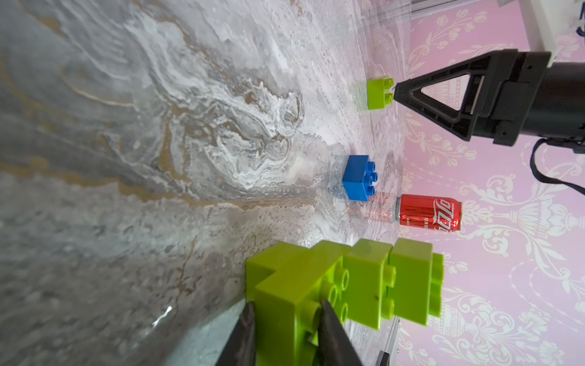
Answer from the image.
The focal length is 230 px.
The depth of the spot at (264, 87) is 11.9 cm.
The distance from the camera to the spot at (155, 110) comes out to 7.5 cm.
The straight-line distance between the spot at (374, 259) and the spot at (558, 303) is 69.0 cm.
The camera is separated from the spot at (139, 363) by 7.5 cm.
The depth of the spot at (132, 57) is 6.8 cm.
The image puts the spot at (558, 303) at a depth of 50.9 cm.
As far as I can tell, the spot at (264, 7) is 11.6 cm from the camera.
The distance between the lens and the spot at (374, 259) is 11.9 cm.
